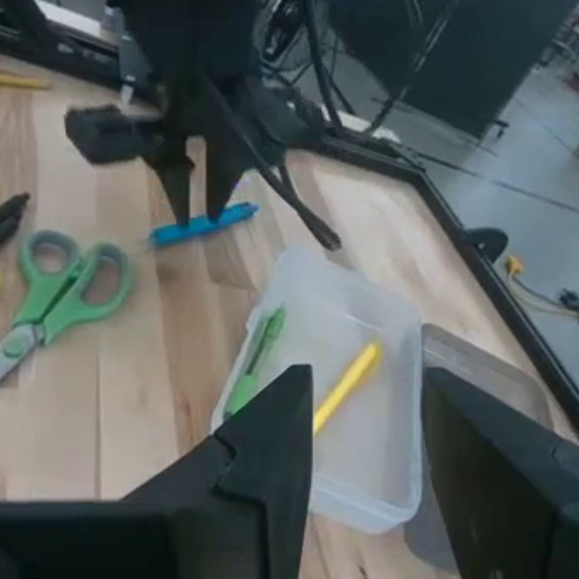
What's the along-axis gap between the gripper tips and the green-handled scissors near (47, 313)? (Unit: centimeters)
22.3 centimeters.

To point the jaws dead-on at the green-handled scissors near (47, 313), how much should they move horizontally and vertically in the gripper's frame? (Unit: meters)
Left: 0.178 meters and down: 0.080 meters.

